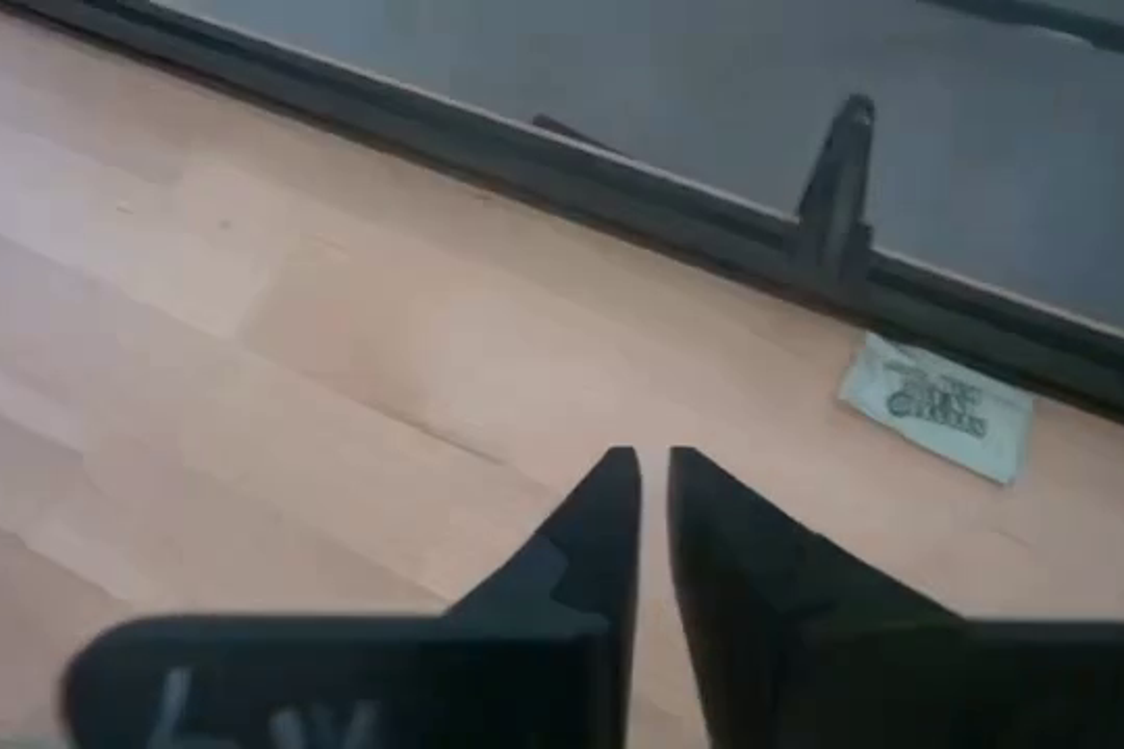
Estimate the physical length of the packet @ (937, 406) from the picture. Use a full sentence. Along its longest axis, the packet @ (937, 406) measures 6.5 cm.
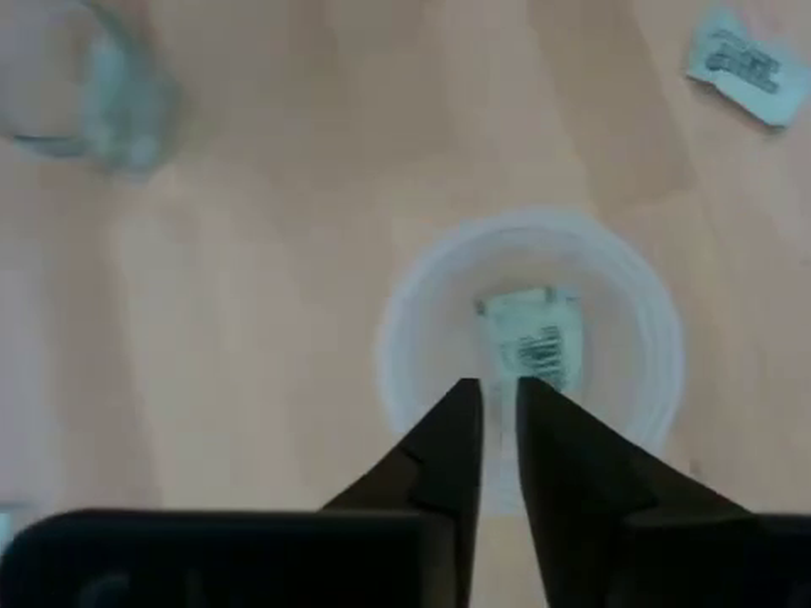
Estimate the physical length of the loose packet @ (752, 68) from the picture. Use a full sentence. Along its longest axis, the loose packet @ (752, 68) measures 5.7 cm.
